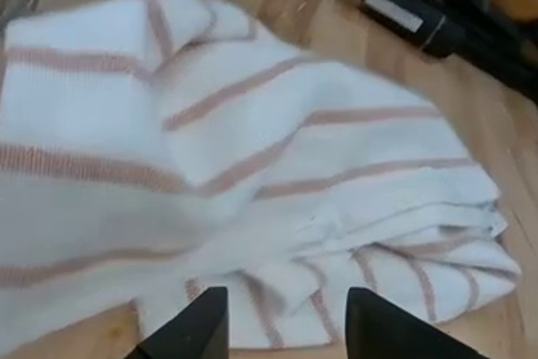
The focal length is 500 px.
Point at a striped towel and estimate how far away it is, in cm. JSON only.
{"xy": [215, 161], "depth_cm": 18.0}
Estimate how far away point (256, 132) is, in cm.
18.9
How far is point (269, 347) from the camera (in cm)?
21.5
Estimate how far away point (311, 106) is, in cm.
22.0
